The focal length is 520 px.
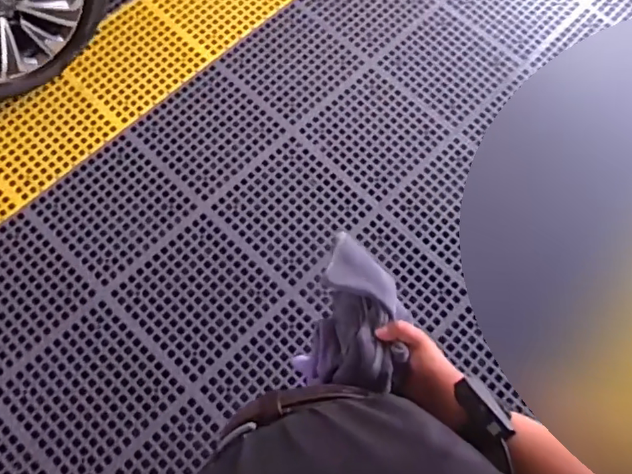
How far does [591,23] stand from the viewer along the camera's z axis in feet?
5.199

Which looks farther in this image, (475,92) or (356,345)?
(475,92)

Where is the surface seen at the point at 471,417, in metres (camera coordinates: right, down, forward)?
(0.158, 0.183, 0.527)

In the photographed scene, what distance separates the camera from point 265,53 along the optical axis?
5.353 ft

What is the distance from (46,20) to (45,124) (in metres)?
0.293

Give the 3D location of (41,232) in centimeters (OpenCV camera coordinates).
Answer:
(-76.9, -1.1, 146.3)

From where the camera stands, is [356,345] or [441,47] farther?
[441,47]

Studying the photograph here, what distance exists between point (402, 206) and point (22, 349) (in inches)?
43.32

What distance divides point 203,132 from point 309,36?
1.523 feet

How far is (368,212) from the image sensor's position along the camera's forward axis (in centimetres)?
149.8

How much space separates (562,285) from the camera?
5.629 feet

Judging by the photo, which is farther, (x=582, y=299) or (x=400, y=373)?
(x=582, y=299)

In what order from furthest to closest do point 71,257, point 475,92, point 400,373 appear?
point 475,92, point 71,257, point 400,373

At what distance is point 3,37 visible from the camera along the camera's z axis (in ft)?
4.554

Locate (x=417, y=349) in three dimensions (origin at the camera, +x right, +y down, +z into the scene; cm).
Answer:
(11.7, 13.0, 60.0)

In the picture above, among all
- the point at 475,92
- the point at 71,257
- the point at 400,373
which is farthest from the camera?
the point at 475,92

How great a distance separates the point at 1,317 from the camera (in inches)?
55.02

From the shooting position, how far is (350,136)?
1.583 meters

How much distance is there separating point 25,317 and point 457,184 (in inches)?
49.47

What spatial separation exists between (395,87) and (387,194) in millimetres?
347

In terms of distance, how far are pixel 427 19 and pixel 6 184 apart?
137.8 cm

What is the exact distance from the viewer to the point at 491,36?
163.8 cm

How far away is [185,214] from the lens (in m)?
1.507
